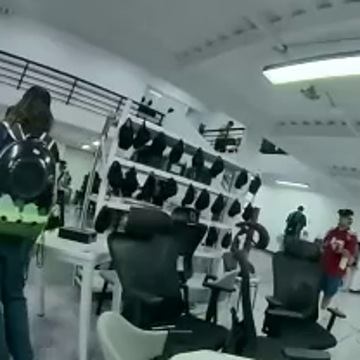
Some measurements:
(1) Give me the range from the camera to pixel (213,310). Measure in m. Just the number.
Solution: 1.652
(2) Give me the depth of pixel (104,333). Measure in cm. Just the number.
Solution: 78.8
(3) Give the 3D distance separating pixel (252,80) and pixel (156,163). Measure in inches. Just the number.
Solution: 62.3
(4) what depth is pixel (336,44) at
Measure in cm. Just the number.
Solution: 209.2
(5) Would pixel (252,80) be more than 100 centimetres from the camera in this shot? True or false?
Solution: true
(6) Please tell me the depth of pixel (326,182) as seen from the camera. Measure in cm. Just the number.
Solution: 510.0
